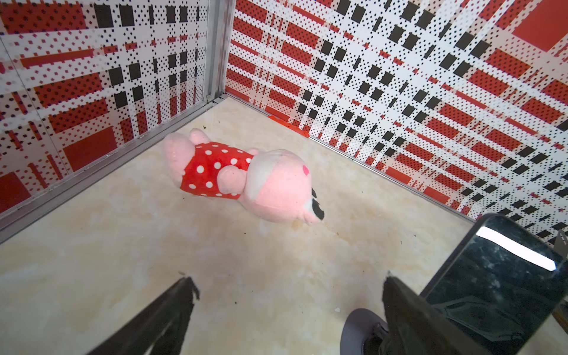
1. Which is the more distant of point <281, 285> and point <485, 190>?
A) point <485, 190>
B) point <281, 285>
A)
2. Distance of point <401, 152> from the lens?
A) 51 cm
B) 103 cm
A)
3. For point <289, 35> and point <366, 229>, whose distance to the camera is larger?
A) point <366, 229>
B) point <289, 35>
B)
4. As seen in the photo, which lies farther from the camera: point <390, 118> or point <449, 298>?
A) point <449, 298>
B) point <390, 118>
B)
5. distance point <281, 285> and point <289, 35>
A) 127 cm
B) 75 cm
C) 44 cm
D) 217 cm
C)
